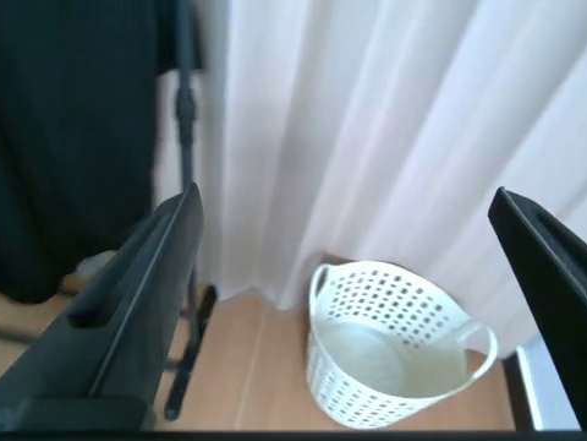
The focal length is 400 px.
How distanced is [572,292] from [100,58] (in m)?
0.632

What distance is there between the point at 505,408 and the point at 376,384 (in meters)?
0.442

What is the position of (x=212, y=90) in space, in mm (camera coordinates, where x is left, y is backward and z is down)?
(148, -737, -240)

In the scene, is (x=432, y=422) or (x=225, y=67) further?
(x=432, y=422)

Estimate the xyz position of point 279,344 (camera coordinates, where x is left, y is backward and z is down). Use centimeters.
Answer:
(3.9, -118.5, 37.3)

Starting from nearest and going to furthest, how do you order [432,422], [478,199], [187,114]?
[187,114] → [478,199] → [432,422]

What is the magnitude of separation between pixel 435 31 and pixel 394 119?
0.542ft

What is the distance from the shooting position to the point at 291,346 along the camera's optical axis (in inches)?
46.74

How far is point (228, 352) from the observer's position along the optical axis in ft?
3.782

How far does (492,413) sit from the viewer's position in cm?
116.7

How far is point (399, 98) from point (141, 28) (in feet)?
1.383

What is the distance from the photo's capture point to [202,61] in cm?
70.9

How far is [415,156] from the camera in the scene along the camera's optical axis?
2.507ft

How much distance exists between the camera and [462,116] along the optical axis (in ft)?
2.253

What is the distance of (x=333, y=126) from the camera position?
747 millimetres

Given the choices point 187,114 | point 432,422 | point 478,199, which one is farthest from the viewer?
point 432,422

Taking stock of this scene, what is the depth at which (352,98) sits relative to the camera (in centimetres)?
69.4

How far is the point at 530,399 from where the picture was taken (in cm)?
113.9

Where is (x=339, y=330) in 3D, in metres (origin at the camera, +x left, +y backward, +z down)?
(-0.139, -1.164, 0.326)

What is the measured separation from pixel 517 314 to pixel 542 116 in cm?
64.6

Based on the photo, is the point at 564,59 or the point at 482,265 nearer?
the point at 564,59

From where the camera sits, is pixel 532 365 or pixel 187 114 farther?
pixel 532 365

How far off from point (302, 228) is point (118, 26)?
0.559m
